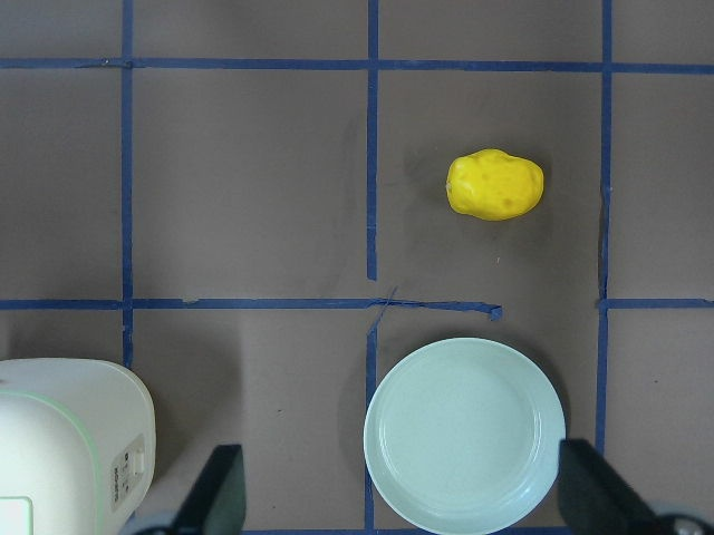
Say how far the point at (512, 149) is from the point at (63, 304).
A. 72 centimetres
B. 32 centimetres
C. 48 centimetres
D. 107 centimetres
C

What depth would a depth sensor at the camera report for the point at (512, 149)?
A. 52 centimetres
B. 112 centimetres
A

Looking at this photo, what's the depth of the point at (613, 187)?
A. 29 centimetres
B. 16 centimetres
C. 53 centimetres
C

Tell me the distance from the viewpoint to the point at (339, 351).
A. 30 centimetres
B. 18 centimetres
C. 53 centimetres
C

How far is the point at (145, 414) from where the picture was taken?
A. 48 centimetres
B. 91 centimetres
A

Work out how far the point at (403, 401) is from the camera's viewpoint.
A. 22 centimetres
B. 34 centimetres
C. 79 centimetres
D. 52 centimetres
D

